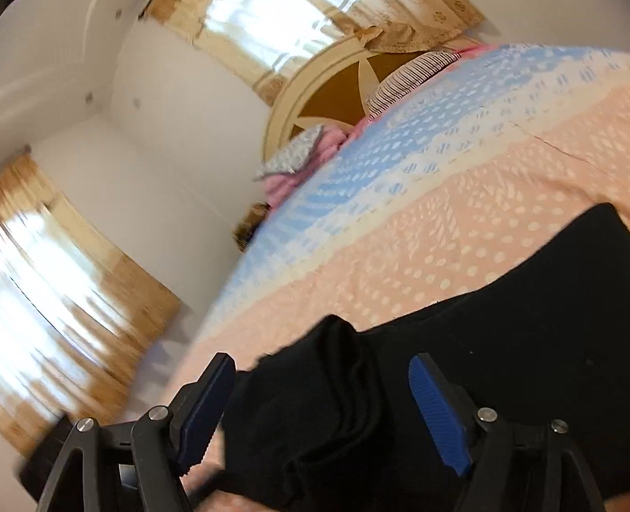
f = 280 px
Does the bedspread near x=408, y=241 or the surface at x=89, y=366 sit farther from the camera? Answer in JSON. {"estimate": "surface at x=89, y=366"}
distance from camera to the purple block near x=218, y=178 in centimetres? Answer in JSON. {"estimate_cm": null}
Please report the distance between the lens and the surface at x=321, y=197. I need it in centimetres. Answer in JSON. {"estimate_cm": 90}
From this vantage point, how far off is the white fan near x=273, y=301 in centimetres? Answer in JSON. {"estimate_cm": null}
